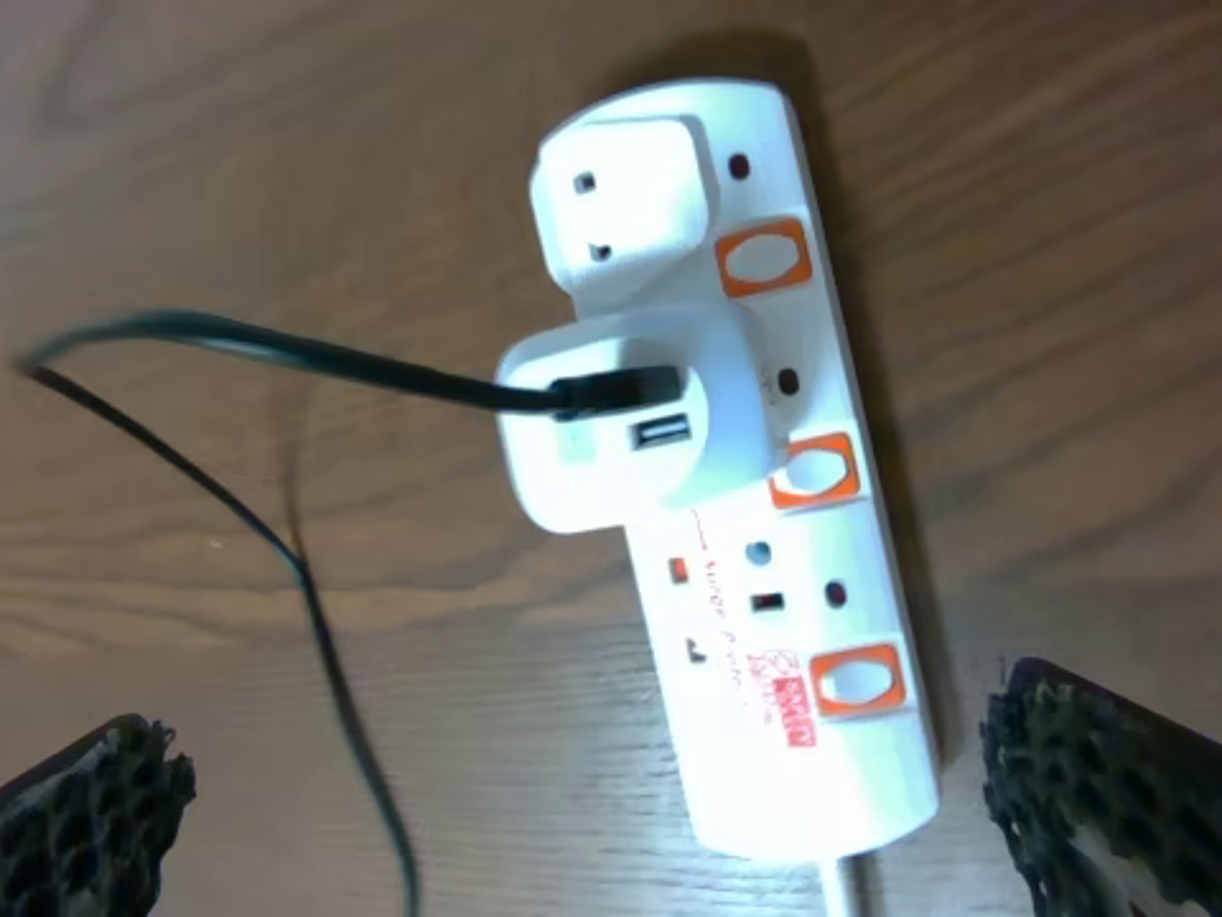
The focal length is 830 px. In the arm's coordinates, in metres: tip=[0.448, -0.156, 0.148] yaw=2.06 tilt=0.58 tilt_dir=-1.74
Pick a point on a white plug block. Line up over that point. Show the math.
White plug block: at (622, 467)
Going straight down, the gripper lands at: (784, 554)
Offset right in the picture ≈ -0.032 m
Offset up in the picture ≈ 0.024 m
Picture right, in the arm's axes = (cos(yaw), sin(yaw)) = (cos(2.06), sin(2.06)) = (-0.470, 0.883)
Picture up, in the arm's axes = (-sin(yaw), cos(yaw)) = (-0.883, -0.470)
Move = offset right × picture right + offset up × picture up = -0.032 × (-0.470, 0.883) + 0.024 × (-0.883, -0.470) = (-0.006, -0.040) m
New position = tip + move = (0.448, -0.156) + (-0.006, -0.040) = (0.442, -0.196) m
Length of the move = √((-0.006)² + (-0.040)²) = 0.040 m
Lined up to begin with (within 0.02 m)? 0.040 ≥ 0.02, so no
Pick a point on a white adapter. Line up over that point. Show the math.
White adapter: at (678, 225)
Going straight down, the gripper lands at: (784, 554)
Offset right in the picture ≈ -0.027 m
Offset up in the picture ≈ 0.082 m
Picture right, in the arm's axes = (cos(yaw), sin(yaw)) = (cos(2.06), sin(2.06)) = (-0.470, 0.883)
Picture up, in the arm's axes = (-sin(yaw), cos(yaw)) = (-0.883, -0.470)
Move = offset right × picture right + offset up × picture up = -0.027 × (-0.470, 0.883) + 0.082 × (-0.883, -0.470) = (-0.060, -0.062) m
New position = tip + move = (0.448, -0.156) + (-0.060, -0.062) = (0.388, -0.218) m
Length of the move = √((-0.060)² + (-0.062)²) = 0.086 m
Lined up to begin with (within 0.02 m)? 0.086 ≥ 0.02, so no
